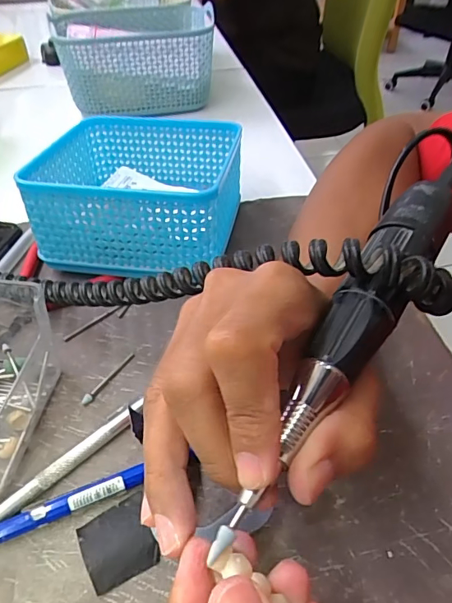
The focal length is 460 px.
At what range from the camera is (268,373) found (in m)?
0.136

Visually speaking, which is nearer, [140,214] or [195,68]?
[140,214]

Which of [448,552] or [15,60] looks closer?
[448,552]

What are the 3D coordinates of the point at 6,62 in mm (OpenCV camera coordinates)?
(-295, -320, 631)

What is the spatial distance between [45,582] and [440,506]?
0.583ft

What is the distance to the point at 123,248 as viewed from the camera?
0.988ft

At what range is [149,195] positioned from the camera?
0.271 meters

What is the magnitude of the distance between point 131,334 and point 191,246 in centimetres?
6.7

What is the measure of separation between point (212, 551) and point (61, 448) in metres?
0.129

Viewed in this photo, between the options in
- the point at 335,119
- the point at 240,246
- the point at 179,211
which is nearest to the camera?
the point at 179,211

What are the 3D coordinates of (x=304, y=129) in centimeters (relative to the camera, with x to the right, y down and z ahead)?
(20.7, -45.2, 123.1)

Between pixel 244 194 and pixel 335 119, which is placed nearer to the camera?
pixel 244 194

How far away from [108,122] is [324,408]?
314 mm

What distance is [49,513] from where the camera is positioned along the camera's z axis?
0.204 m

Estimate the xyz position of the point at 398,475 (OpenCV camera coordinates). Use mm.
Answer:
(83, 84, 221)

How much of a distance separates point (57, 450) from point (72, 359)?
0.193ft

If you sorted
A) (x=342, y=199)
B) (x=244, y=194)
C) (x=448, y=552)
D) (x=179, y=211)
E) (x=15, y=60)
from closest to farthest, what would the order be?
(x=448, y=552) < (x=179, y=211) < (x=342, y=199) < (x=244, y=194) < (x=15, y=60)

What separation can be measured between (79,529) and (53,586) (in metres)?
0.024

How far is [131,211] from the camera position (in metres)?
0.282

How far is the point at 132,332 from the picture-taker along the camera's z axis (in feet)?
0.964

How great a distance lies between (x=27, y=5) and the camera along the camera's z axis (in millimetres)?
921

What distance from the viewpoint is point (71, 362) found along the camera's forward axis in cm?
27.6

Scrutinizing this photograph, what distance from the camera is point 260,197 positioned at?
40.0cm
